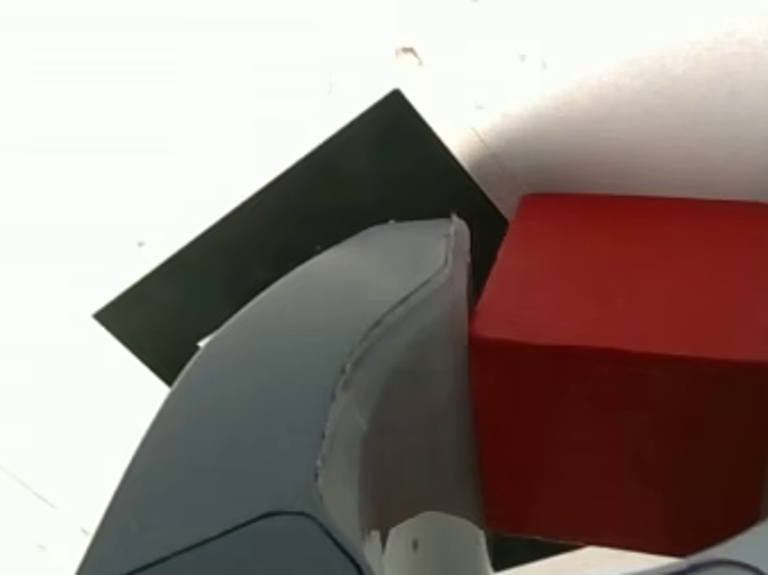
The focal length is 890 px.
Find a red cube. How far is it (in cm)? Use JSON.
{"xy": [635, 367], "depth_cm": 11.1}
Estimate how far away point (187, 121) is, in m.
0.16
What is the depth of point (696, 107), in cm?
13.2
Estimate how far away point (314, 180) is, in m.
0.16
